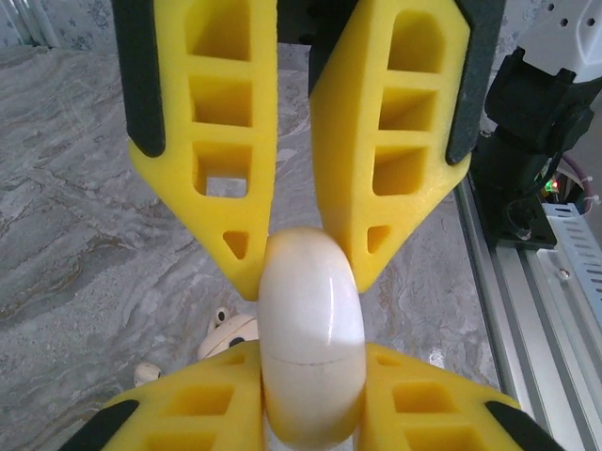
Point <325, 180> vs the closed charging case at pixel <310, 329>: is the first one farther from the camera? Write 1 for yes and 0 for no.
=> 1
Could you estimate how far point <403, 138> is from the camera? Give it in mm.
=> About 72mm
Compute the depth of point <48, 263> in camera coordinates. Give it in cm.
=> About 33.4cm
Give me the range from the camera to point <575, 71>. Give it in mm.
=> About 294mm
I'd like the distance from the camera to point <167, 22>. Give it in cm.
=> About 5.8cm
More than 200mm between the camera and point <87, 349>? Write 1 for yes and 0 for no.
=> 1
